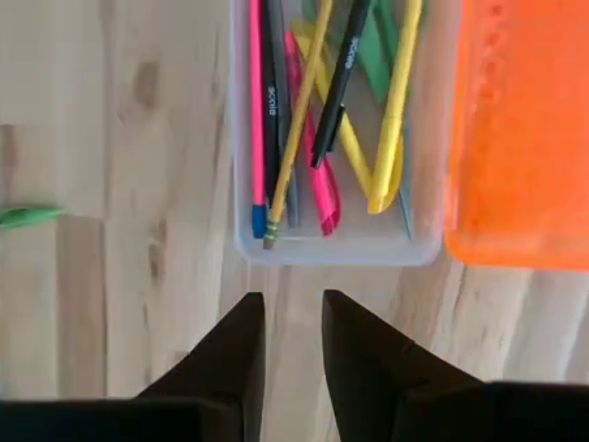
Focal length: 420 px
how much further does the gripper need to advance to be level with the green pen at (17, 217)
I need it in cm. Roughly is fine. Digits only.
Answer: 21
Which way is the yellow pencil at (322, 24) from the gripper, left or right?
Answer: right
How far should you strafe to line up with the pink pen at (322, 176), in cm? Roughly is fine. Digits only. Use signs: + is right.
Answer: +4
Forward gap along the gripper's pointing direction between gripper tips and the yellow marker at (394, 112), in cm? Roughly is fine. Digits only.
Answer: 19
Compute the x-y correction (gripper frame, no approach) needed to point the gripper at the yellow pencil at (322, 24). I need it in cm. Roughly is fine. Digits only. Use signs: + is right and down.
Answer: +3, -9
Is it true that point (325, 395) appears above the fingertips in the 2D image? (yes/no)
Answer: No
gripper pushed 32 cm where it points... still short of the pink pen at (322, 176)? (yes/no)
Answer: No
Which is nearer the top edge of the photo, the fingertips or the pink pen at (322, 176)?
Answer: The pink pen at (322, 176)
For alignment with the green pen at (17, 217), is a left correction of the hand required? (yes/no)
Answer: Yes
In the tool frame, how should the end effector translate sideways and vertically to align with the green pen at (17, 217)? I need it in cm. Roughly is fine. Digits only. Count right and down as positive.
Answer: -19, +4
